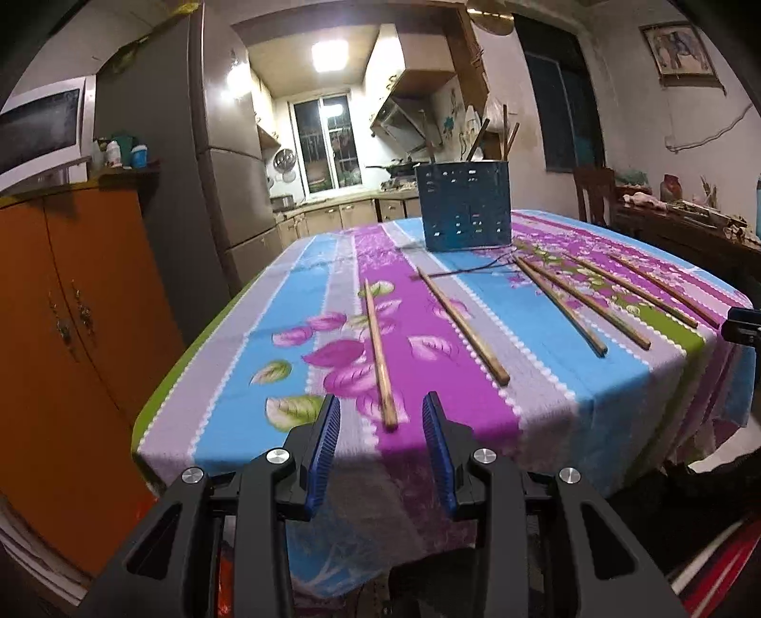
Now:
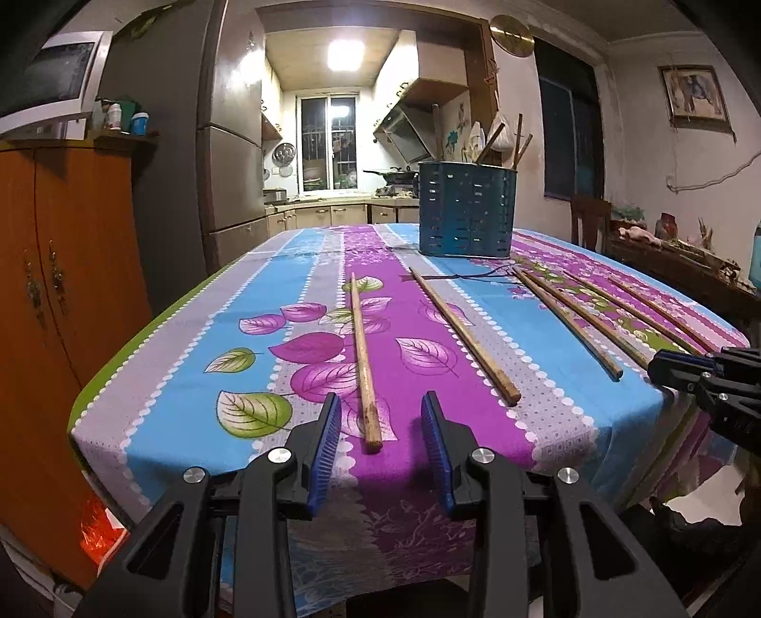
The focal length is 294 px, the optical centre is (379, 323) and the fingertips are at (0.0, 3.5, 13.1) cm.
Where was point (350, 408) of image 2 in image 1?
[373, 399]
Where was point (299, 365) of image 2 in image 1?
[329, 369]
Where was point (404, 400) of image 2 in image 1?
[416, 388]
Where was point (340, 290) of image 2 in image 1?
[357, 297]
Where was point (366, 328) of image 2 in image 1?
[382, 330]
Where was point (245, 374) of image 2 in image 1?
[285, 381]
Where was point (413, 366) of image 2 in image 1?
[422, 360]
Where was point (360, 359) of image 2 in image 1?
[377, 359]
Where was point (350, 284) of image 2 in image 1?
[364, 290]
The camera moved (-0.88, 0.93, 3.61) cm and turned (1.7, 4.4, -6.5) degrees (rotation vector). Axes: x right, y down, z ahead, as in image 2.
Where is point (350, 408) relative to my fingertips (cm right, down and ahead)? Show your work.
Same point in image 1: (373, 399)
Lens distortion: small
Corrected for the turn = (373, 399) rotated by (-1.7, -4.4, 6.5) degrees = (341, 406)
Parallax in x = 341 - 350 = -9 px, too small to triangulate
Depth: about 13.8 cm
Right of the camera = (x - centre x) * depth / focal length = (350 - 379) * 13.8 / 294 = -1.4 cm
Down from the camera = (y - centre y) * depth / focal length = (408 - 323) * 13.8 / 294 = 4.0 cm
From the fingertips = (right, down, depth) - fingertips = (-1.4, 4.0, 13.8) - (0.0, 3.5, 13.1) = (-1.4, 0.5, 0.7) cm
Between the fingers? maybe
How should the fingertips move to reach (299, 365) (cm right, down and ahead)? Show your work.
Same point in image 1: (329, 369)
Lens distortion: small
Corrected for the turn = (329, 369) rotated by (-1.7, -4.4, 6.5) degrees = (300, 371)
Parallax in y = 371 - 365 = 6 px, too small to triangulate
Depth: about 17.1 cm
Right of the camera: about -4.8 cm
Down from the camera: about 2.5 cm
From the fingertips = (right, down, depth) - fingertips = (-4.8, 2.5, 17.1) - (0.0, 3.5, 13.1) = (-4.8, -1.0, 4.0) cm
Between the fingers? no
